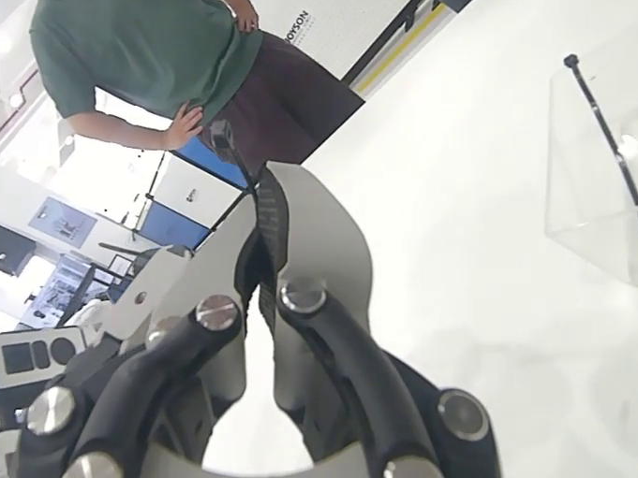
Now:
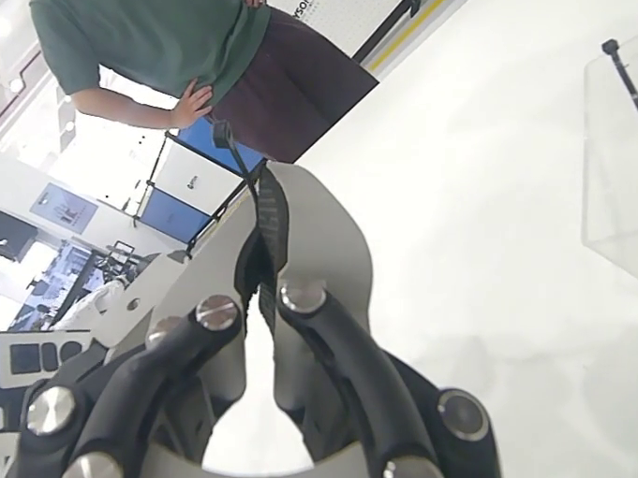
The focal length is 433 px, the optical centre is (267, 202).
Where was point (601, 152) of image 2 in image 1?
[566, 156]
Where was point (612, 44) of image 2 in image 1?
[572, 58]
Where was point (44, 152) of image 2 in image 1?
[43, 166]
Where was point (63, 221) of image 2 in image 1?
[62, 235]
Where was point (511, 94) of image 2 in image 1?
[492, 106]
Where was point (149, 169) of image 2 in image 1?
[148, 182]
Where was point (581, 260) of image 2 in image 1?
[553, 256]
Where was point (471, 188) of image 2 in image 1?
[456, 193]
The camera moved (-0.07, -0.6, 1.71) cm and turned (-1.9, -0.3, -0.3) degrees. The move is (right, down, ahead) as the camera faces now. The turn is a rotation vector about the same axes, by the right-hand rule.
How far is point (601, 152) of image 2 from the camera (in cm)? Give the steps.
In image 1: (566, 156)
Lens distortion: small
Corrected for the turn = (566, 156) rotated by (1.9, 0.3, 0.3) degrees = (571, 143)
Parallax in x = 571 - 601 = -30 px
Pixels from centre = 571 - 267 = 304 px
Depth = (focal length * move right - pixels from centre * move ahead) / parallax = (433 * (-0.07) - 304 * 1.71) / (-30) = (-30.31 - 519.84) / (-30) = -550.15 / (-30) = 18.3 cm
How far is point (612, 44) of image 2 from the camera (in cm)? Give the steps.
In image 1: (572, 58)
Lens distortion: small
Corrected for the turn = (572, 58) rotated by (1.9, 0.3, 0.3) degrees = (580, 43)
Parallax in x = 580 - 612 = -32 px
Pixels from centre = 580 - 267 = 313 px
Depth = (focal length * move right - pixels from centre * move ahead) / parallax = (433 * (-0.07) - 313 * 1.71) / (-32) = (-30.31 - 535.23) / (-32) = -565.54 / (-32) = 17.7 cm
